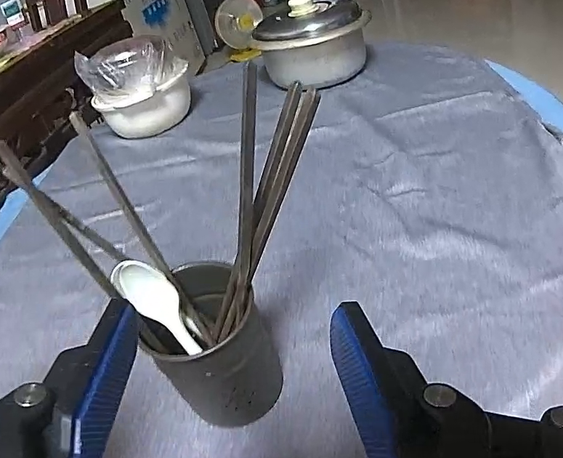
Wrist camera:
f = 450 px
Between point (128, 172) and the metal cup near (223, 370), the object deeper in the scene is point (128, 172).
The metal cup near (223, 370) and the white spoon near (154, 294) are 2.5 in apart.
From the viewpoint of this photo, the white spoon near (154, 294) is 10.6 in away.
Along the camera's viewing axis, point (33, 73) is 28.6 in out.
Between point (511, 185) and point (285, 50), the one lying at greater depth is point (285, 50).
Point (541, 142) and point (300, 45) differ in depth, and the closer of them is point (541, 142).
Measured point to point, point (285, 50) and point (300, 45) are 1.3 in apart.
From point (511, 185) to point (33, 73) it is 32.3 in.
